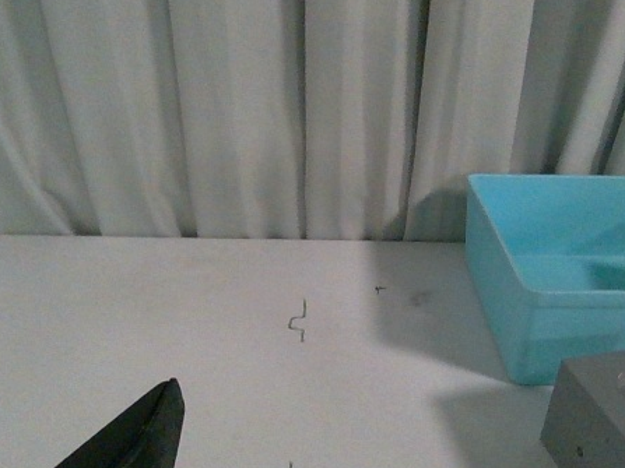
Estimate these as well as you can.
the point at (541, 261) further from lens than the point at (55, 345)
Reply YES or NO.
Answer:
YES
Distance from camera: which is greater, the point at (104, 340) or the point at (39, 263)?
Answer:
point at (39, 263)
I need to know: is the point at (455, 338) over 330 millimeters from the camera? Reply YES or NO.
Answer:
YES
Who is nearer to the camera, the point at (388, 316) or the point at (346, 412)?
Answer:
point at (346, 412)
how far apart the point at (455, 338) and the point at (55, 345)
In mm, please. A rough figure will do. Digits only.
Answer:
375
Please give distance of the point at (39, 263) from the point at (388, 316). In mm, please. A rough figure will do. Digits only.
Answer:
400
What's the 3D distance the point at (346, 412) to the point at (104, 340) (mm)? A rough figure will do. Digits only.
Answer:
245
